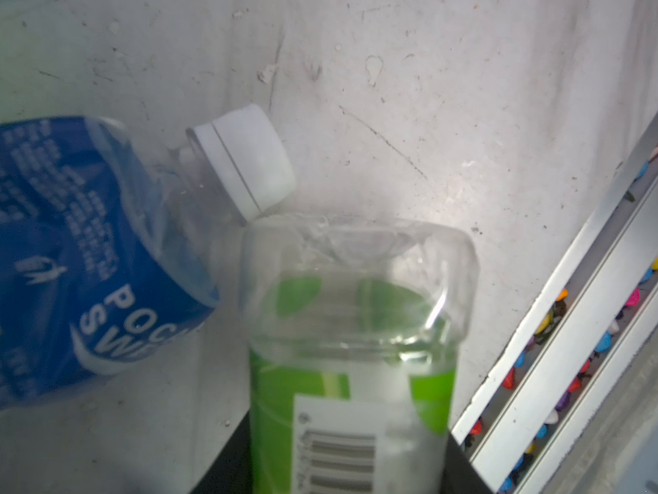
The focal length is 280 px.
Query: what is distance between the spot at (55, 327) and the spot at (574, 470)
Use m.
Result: Approximately 0.215 m
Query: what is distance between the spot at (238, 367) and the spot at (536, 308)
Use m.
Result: Approximately 0.135 m
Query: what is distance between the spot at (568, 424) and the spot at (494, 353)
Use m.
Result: Approximately 0.057 m
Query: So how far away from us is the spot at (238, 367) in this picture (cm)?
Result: Approximately 12.3 cm
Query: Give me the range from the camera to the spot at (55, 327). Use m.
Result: Approximately 0.068 m
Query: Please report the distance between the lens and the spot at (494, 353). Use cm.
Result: Approximately 12.5 cm
